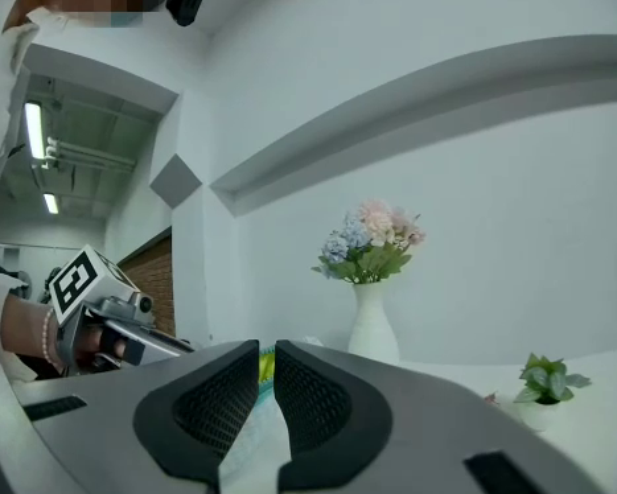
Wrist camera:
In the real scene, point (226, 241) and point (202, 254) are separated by 0.139 metres, point to point.
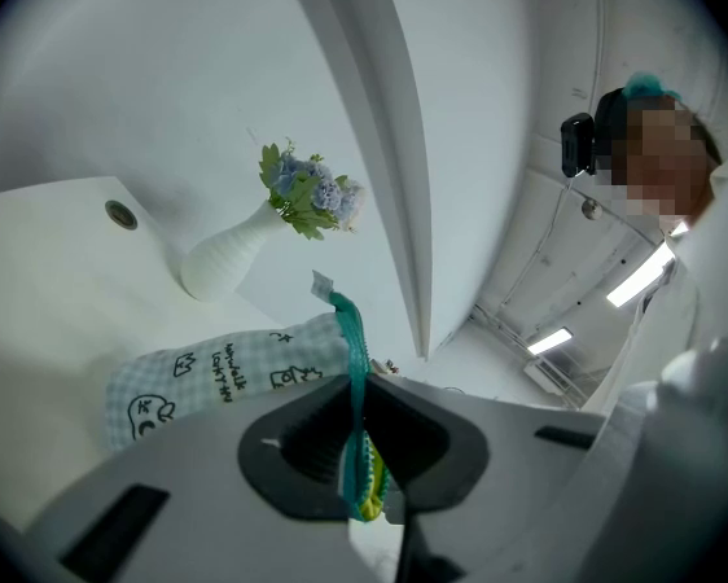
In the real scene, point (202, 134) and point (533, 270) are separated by 3.653 metres, point to point.
